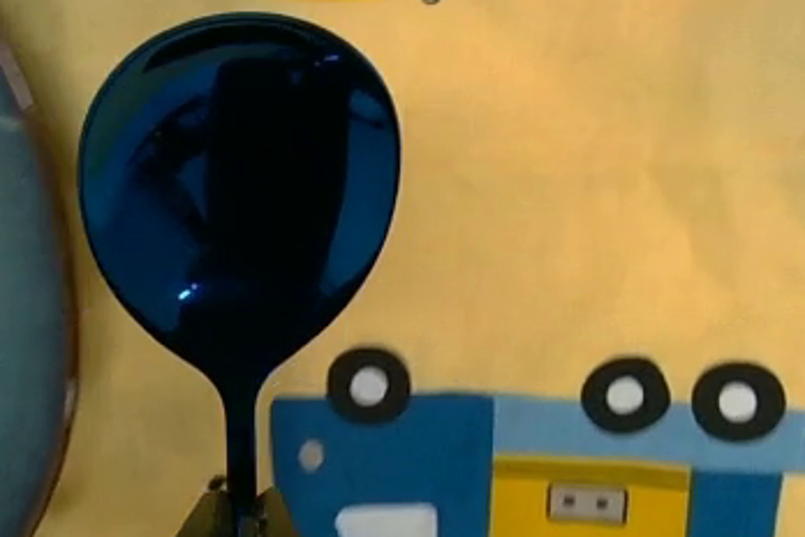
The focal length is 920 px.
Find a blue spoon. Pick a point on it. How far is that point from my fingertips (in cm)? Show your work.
Where the fingertips would meet: pixel (244, 507), depth ≈ 14.9 cm
Blue spoon: pixel (241, 197), depth ≈ 11.2 cm
Forward = object depth - fingertip depth = 11.2 - 14.9 = -3.7 cm
Right of the fingertips ≈ 0.1 cm
Down from the fingertips ≈ -4.2 cm
Total distance = √(forward² + right² + down²) = √((-3.7)² + 0.1² + (-4.2)²) = 5.6 cm
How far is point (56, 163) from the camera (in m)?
0.189
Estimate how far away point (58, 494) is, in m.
0.220
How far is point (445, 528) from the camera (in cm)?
20.8
